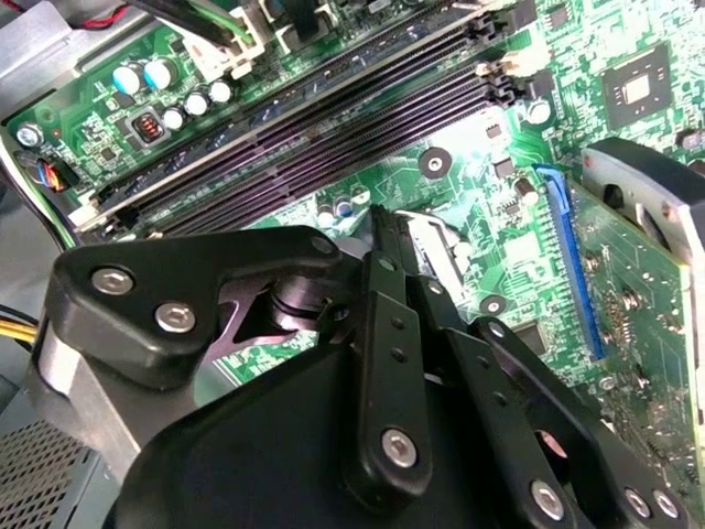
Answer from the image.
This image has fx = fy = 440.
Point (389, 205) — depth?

16.8 cm from the camera.

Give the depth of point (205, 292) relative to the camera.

Roughly 7.9 cm.

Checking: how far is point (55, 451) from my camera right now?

15.3 cm, roughly.

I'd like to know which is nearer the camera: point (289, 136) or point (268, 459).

The nearer one is point (268, 459).

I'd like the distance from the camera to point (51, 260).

Approximately 18.4 cm.

